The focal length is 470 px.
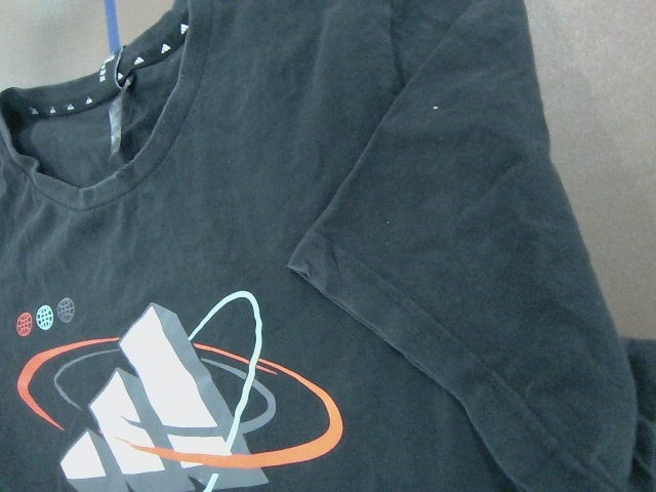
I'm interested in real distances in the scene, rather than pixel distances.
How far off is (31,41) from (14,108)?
65mm

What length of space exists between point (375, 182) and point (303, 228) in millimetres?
49

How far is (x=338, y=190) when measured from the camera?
0.25 m

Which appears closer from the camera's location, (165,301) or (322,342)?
(322,342)

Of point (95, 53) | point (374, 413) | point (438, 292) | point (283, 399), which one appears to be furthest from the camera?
point (95, 53)

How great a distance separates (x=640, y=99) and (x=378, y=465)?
202 millimetres

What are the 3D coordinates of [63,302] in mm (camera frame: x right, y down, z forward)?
(-189, 41, 335)

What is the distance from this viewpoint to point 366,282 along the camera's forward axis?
0.771 feet

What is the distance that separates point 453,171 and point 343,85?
8.2cm

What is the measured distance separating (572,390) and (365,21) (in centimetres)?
19.9

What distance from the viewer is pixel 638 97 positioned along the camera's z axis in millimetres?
200

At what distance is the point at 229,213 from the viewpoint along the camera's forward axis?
0.28 m

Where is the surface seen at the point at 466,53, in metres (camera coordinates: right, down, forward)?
(0.064, -0.089, 0.220)

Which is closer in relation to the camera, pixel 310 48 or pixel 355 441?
pixel 355 441

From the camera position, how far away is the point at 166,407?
0.29 metres

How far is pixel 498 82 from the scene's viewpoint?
0.690ft

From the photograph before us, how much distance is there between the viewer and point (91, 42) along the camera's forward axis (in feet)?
1.17

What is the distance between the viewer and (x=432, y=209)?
0.711 feet

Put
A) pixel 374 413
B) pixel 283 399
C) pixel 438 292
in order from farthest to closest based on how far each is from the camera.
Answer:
pixel 283 399, pixel 374 413, pixel 438 292

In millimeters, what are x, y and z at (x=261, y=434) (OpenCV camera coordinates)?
(-37, 104, 259)

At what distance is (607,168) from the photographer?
0.20m

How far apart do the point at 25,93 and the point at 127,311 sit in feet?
0.64

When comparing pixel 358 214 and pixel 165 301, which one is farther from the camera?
pixel 165 301
